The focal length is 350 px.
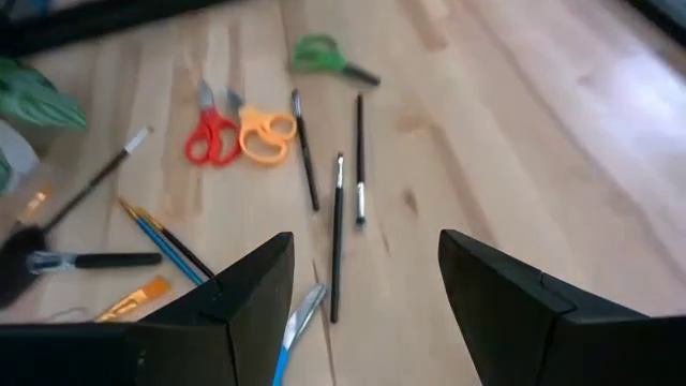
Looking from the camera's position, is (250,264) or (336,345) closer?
(250,264)

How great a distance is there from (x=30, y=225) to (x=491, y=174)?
41.6 cm

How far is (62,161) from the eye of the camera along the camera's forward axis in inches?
14.30

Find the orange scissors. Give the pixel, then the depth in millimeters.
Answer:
[265, 136], 335 millimeters

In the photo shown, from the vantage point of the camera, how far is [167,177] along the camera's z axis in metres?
0.33

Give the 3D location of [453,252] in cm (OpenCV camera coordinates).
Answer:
(3.1, 1.6, 9.5)

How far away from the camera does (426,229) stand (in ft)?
0.88

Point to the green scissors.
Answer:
[324,56]

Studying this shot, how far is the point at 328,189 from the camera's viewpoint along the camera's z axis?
0.30m

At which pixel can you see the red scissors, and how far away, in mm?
(211, 133), 344 mm

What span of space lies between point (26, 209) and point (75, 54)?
25.1 cm

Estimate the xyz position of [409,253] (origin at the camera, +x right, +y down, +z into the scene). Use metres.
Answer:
(0.051, 0.045, 0.261)

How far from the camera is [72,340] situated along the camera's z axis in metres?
0.03

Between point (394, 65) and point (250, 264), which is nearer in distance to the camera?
point (250, 264)

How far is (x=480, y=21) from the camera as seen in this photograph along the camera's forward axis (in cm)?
37.7

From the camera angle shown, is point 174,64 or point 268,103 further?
point 174,64

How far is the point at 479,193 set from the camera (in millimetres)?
277

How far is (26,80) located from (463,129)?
39.2cm

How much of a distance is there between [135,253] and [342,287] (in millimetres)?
177

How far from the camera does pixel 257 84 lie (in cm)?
37.8
